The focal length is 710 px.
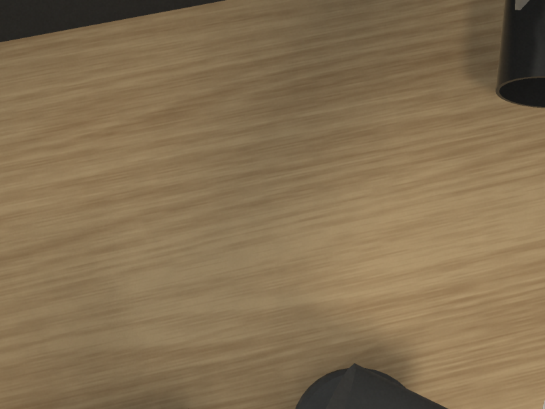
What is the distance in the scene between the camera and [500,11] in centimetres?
71.2

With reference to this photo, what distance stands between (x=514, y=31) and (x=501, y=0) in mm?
159

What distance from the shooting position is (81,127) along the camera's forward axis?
66.9 centimetres

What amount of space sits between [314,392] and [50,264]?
0.259 metres

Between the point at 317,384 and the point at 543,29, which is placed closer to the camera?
the point at 543,29

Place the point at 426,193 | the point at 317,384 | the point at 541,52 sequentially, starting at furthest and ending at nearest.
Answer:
the point at 426,193, the point at 317,384, the point at 541,52

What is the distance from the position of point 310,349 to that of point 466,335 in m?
0.141

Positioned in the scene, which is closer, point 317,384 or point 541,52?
point 541,52

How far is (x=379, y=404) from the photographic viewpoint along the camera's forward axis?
42.9cm

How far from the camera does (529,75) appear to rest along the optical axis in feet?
1.821

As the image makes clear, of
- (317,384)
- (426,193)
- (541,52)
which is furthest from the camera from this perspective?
(426,193)

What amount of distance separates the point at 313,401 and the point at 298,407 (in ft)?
0.043

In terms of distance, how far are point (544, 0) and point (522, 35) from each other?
1.21 inches

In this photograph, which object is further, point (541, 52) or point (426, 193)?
point (426, 193)

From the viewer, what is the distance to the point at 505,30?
1.927ft

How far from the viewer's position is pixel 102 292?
63.5 centimetres

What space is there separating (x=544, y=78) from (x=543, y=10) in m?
0.082

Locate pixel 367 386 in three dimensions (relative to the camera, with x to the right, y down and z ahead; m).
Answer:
(0.058, 0.112, 0.438)

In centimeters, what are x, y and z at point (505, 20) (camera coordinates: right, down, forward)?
(19.3, -15.3, 59.1)

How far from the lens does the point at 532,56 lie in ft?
1.827

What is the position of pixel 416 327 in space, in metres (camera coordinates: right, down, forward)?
(0.129, 0.110, 0.638)

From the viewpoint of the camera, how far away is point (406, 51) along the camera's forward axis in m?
0.699

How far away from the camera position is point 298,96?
2.245 feet
